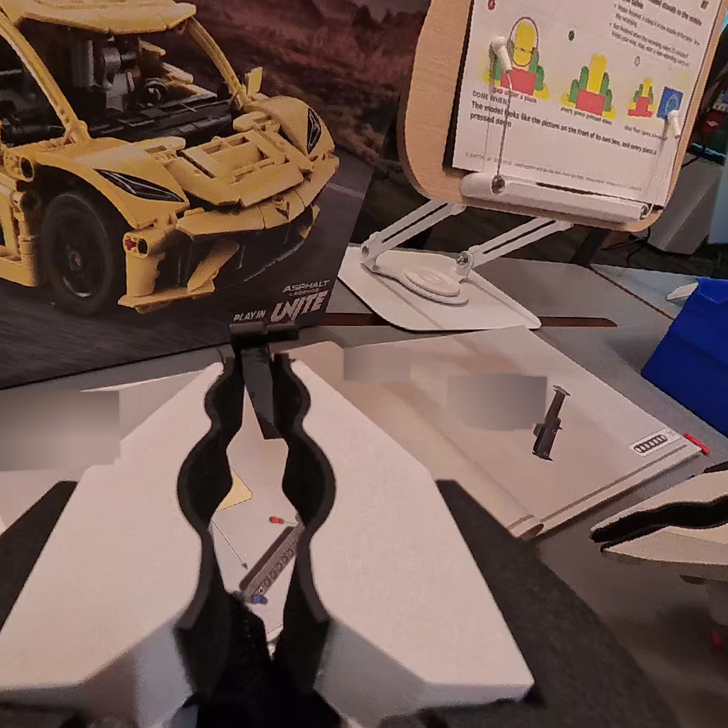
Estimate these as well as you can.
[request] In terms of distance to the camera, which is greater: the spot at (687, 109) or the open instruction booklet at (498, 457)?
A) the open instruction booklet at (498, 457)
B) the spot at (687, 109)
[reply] B
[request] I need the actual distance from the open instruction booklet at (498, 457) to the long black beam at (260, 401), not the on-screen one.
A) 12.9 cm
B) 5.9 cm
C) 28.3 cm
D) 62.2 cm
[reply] C
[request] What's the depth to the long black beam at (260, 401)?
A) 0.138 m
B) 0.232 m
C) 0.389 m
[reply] A
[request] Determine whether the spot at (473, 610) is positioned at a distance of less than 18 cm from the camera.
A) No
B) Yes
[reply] B
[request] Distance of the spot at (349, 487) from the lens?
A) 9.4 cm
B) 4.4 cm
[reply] A
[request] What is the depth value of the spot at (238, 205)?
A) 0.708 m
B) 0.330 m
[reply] B
